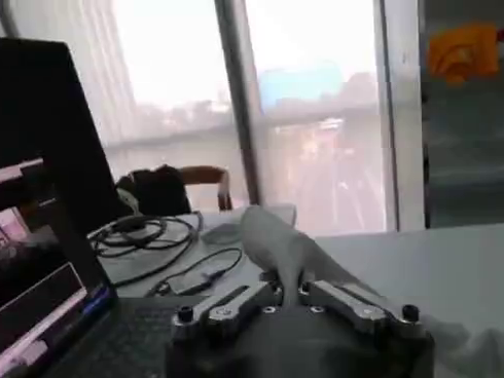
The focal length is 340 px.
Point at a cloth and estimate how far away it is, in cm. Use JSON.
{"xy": [463, 52], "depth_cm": 95.6}
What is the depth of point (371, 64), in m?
1.548
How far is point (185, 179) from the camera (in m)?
1.781
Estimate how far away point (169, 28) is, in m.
1.738
